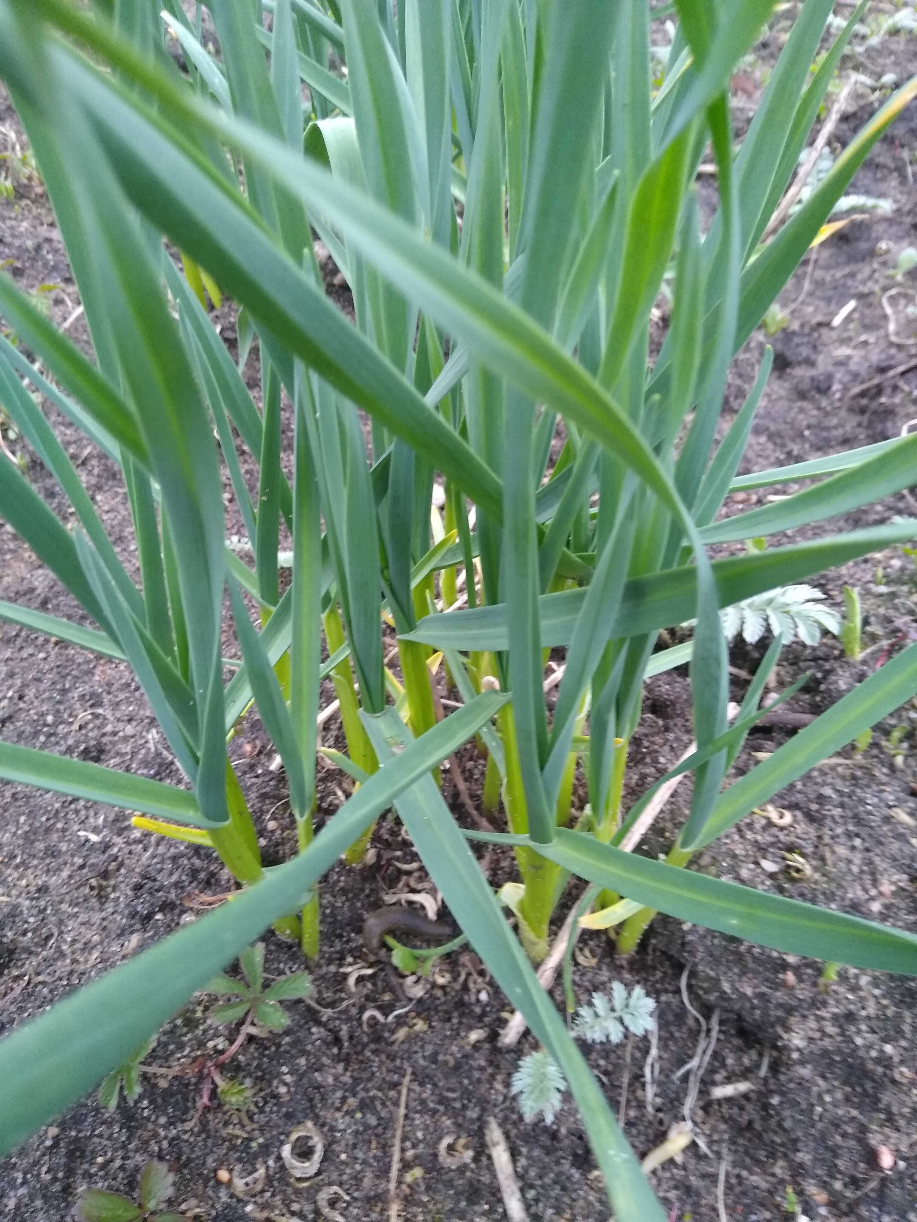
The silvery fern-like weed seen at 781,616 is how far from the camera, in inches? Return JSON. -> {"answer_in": 12.6}
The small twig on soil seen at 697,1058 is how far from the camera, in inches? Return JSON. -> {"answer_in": 11.0}
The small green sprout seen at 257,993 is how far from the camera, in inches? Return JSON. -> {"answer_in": 10.6}
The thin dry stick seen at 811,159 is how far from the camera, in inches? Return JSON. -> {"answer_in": 21.7}
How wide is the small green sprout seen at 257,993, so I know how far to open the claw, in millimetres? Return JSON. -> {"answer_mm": 30}
